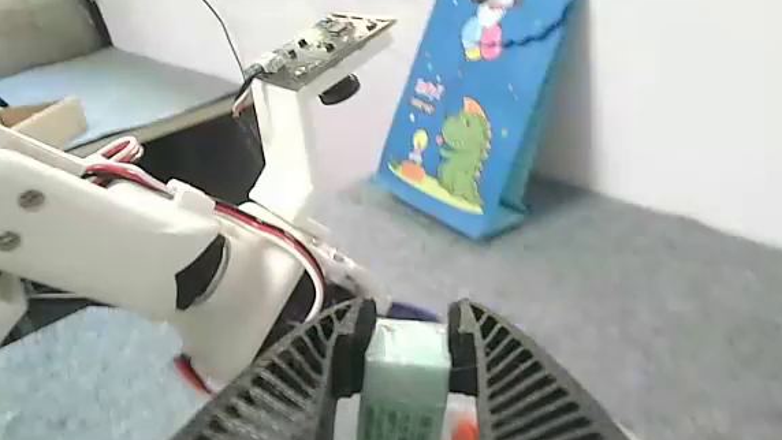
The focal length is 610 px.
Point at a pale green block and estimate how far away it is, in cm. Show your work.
Location: (399, 410)
Endpoints: (358, 417), (441, 427)
Apparent span = sqrt((441 - 358)^2 + (427 - 417)^2) = 84 px
Physical span: about 1.5 cm
Distance from the camera = focal length * physical span / apparent span = 610 * 1.5 / 84 = 10.9 cm
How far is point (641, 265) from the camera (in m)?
0.516
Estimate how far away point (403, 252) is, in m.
0.585
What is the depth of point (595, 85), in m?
0.618
